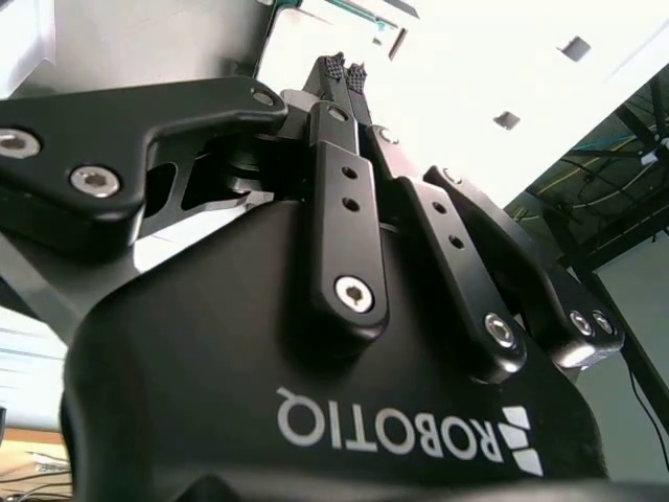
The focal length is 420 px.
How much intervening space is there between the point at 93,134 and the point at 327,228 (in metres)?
0.048

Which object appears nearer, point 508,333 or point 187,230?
point 508,333

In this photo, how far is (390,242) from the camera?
3.89 inches

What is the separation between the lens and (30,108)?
0.251 feet

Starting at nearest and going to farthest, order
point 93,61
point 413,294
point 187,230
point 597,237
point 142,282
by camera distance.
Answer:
point 142,282 < point 413,294 < point 93,61 < point 187,230 < point 597,237

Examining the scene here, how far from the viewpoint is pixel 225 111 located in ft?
0.335

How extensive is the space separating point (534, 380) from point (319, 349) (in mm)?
48

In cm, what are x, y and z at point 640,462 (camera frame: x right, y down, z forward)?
(76.3, 52.8, 101.3)

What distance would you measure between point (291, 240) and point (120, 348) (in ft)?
0.126

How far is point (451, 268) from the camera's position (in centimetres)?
8.7

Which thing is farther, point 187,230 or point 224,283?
point 187,230

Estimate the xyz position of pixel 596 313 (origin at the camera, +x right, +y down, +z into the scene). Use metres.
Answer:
(0.066, 0.016, 0.102)

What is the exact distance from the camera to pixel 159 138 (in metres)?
0.088

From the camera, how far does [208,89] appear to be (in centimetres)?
10.7

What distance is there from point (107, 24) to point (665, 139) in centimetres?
99.1

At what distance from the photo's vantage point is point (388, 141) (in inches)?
5.24

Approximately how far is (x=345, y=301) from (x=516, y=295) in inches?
2.43

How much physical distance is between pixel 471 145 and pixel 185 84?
0.156m

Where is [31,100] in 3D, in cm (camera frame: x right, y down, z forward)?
(-5.7, -2.8, 7.8)

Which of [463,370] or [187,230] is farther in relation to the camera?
[187,230]

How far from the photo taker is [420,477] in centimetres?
6.0

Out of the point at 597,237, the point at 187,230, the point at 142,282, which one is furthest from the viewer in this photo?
the point at 597,237

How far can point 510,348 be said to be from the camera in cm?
7.7
